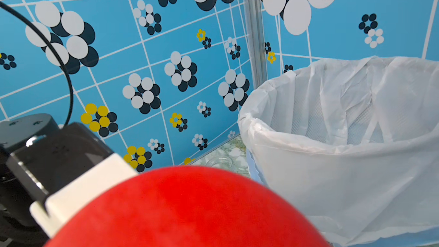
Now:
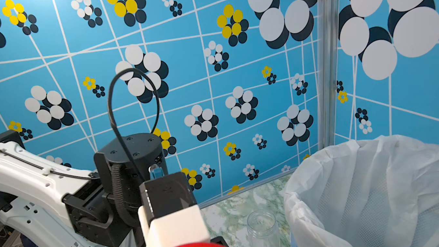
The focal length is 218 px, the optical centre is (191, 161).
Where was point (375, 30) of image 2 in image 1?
out of view
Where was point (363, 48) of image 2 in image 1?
[283, 7]
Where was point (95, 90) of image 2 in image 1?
[2, 61]
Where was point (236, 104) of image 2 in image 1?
[176, 71]
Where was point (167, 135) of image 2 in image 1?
[104, 110]
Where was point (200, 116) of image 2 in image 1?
[140, 86]
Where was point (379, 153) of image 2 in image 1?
[312, 78]
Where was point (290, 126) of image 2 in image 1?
[230, 91]
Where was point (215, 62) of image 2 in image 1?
[147, 24]
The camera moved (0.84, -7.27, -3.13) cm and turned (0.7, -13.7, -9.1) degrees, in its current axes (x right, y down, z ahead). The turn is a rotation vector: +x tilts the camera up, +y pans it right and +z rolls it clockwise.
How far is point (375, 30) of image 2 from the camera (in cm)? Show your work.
In image 1: out of view, so can't triangulate
Estimated depth ≈ 52.9 cm
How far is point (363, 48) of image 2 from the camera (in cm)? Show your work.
In image 1: (283, 7)
Lens distortion: small, but non-square pixels can throw off triangulation
Estimated depth ≈ 57.0 cm
